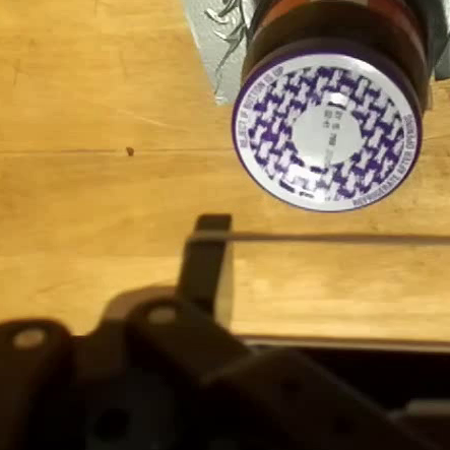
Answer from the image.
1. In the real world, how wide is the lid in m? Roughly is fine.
About 0.06 meters.
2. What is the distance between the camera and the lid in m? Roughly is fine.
About 0.26 meters.
